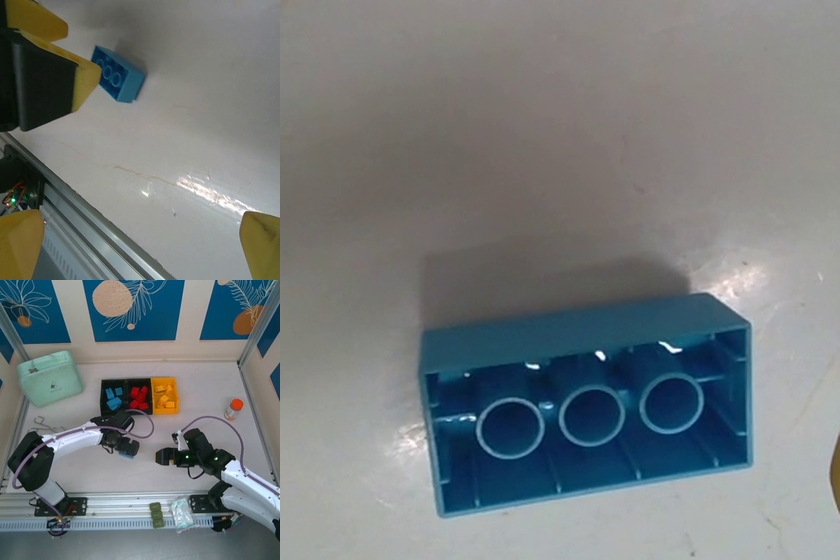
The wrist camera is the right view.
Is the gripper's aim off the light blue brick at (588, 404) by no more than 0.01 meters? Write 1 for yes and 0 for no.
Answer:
0
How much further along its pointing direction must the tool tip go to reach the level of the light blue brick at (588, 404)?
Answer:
about 1.0 inches
